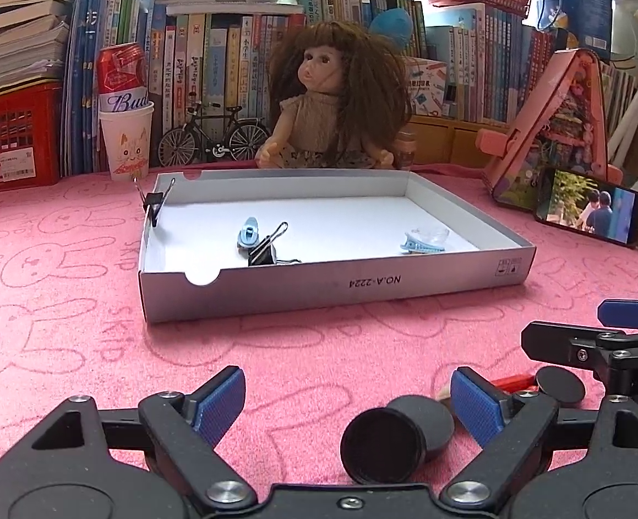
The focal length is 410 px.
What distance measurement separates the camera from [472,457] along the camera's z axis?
162 millimetres

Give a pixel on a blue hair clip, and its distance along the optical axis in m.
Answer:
[247,232], 0.328 m

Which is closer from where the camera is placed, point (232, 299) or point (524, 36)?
point (232, 299)

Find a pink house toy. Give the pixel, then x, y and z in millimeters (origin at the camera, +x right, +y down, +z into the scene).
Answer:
(557,125), at (319, -186, 468)

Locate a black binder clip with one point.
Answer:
(266, 254)

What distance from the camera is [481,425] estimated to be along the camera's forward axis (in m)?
0.106

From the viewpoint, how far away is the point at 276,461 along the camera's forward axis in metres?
0.157

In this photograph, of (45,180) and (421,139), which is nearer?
(45,180)

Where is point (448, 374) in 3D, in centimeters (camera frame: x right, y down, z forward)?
(7.2, 6.4, 21.5)

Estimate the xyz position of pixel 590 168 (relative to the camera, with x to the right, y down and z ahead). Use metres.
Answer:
(0.374, -0.131, 0.471)

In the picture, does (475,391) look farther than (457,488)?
Yes

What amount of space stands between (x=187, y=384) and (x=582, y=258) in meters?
0.414

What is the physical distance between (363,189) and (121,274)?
29.6 centimetres

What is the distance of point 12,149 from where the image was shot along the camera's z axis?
44.7 cm

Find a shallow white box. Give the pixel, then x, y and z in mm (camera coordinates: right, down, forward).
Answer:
(332,285), at (8, 16, 255)

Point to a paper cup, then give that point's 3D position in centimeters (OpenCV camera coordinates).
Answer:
(125, 141), at (-24.7, -14.9, 46.7)

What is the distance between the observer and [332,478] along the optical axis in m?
0.151

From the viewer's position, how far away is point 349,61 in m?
0.470

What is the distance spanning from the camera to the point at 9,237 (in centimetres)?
32.4

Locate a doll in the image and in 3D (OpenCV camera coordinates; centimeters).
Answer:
(337,97), at (2.2, -20.9, 50.3)

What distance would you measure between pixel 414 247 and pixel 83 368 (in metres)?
0.265

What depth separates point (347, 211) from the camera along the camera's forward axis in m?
0.432

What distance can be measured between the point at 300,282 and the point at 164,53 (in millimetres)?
460
